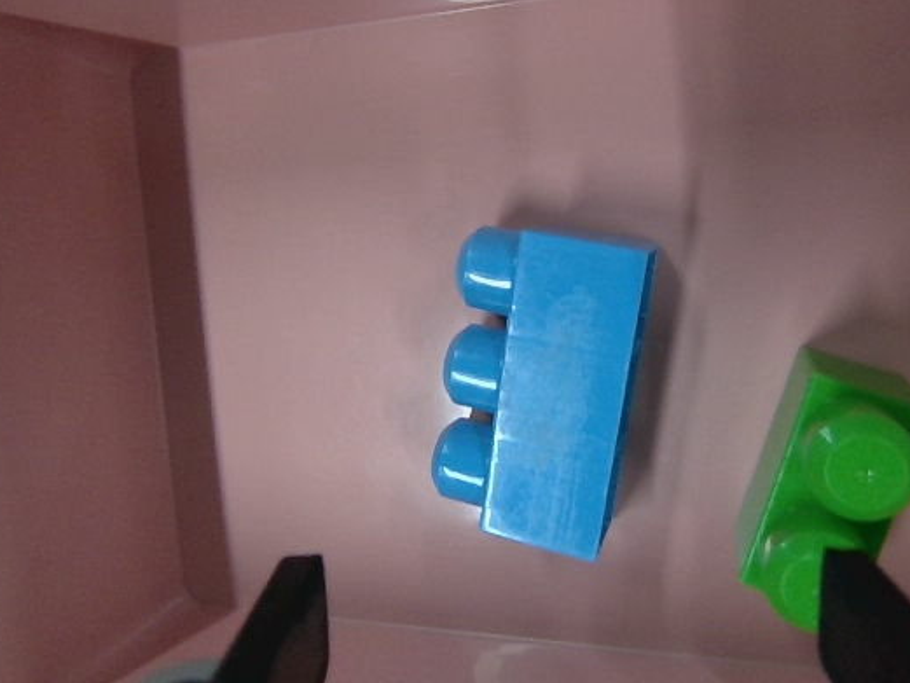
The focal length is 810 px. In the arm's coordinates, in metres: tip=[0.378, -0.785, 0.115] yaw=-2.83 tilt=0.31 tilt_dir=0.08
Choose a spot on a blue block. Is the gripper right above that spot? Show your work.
Blue block: pixel (552, 374)
Going straight down, the gripper lands at: (646, 437)
Offset right in the image ≈ -0.022 m
Offset up in the image ≈ 0.026 m
Image right, in the arm's axes = (cos(yaw), sin(yaw)) = (cos(-2.83), sin(-2.83)) = (-0.952, -0.307)
Image up, in the arm's axes = (-sin(yaw), cos(yaw)) = (0.307, -0.952)
Move = offset right · image right + offset up · image up = -0.022 · (-0.952, -0.307) + 0.026 · (0.307, -0.952) = (0.029, -0.018) m
Goal = tip + move = (0.378, -0.785) + (0.029, -0.018) = (0.407, -0.803) m
Distance to move = √(0.029² + (-0.018)²) = 0.034 m
Lined up (within 0.02 m)? 0.034 ≥ 0.02, so no
